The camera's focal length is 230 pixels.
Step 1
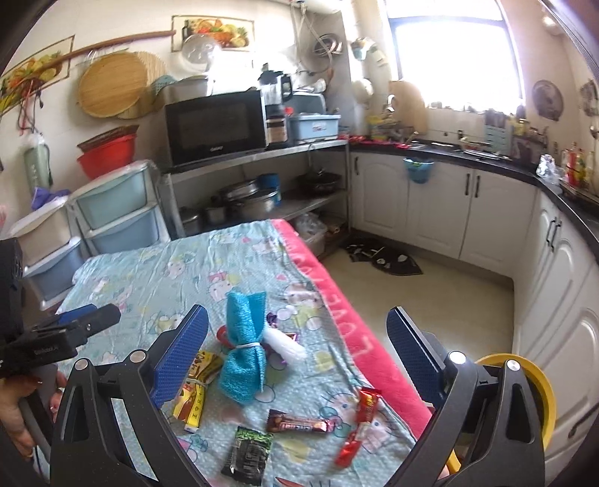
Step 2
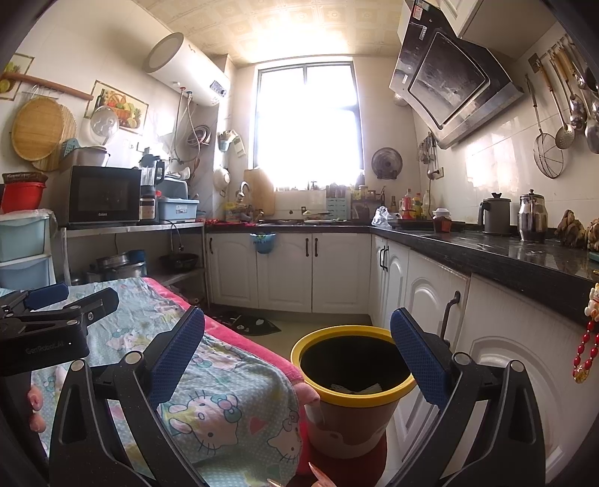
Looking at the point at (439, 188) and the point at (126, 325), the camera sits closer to the point at (126, 325).
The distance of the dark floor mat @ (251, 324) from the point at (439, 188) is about 176.7 centimetres.
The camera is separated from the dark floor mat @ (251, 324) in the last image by 162.0 centimetres.
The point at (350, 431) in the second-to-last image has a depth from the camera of 20.7 centimetres.
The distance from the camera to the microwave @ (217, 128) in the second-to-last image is 76.4 centimetres.
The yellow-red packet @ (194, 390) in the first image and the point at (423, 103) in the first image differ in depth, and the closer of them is the yellow-red packet @ (194, 390) in the first image.
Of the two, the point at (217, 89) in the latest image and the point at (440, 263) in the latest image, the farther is the point at (217, 89) in the latest image.
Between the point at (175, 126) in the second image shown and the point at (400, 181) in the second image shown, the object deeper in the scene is the point at (400, 181) in the second image shown.
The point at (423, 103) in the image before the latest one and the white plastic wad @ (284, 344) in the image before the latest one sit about 191.2 centimetres from each other.
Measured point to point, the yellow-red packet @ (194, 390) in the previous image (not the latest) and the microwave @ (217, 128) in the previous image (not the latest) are 84.7 centimetres apart.
